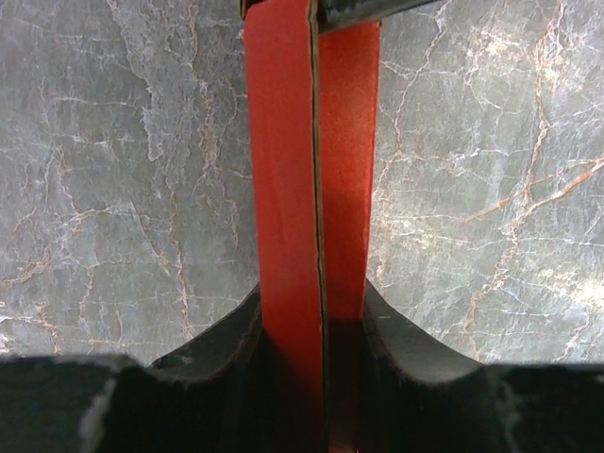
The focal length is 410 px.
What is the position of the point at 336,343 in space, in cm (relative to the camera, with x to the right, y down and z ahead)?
(0.9, 3.0, 10.3)

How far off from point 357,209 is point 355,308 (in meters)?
0.026

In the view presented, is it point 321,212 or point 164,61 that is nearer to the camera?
point 321,212

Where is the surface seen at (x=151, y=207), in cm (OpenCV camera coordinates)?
(-6.2, -0.8, 17.1)

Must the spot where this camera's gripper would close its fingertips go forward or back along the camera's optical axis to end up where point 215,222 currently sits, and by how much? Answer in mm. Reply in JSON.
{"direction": "forward", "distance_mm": 24}

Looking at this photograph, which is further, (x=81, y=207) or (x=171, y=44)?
(x=81, y=207)

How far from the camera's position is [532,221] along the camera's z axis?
168 mm

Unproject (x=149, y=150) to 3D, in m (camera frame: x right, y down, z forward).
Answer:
(-0.060, -0.030, 0.163)

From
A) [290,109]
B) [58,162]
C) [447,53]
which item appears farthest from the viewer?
[58,162]

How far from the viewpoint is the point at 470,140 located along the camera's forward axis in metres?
0.156

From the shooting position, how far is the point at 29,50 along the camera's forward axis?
5.90 inches

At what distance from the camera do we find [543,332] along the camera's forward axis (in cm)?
19.0

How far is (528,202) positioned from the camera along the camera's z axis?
165 mm

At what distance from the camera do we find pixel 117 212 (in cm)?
17.3

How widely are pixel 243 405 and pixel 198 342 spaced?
0.023 m

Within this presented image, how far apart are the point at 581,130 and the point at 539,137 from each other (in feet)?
0.055

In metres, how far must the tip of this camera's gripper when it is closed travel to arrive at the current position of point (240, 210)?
0.045

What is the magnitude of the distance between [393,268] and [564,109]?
0.301 feet

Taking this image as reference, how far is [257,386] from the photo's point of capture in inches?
3.23

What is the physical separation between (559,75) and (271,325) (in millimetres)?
139

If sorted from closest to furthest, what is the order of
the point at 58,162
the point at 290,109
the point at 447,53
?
the point at 290,109
the point at 447,53
the point at 58,162

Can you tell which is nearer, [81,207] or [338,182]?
[338,182]

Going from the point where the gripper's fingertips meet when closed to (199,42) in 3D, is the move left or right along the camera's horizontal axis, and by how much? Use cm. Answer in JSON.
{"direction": "left", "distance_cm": 4.1}

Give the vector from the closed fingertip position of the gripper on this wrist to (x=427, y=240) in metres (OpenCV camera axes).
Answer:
(0.050, -0.013, 0.024)

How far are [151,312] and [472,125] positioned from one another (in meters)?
0.161

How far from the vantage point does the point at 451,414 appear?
0.136 ft

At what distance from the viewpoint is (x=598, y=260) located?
0.174 metres
